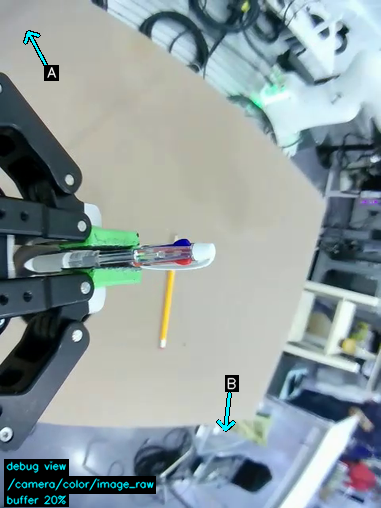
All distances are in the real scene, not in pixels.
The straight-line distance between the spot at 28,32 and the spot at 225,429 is 2.45 m.
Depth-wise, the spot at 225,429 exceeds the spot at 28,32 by 1.72 m.
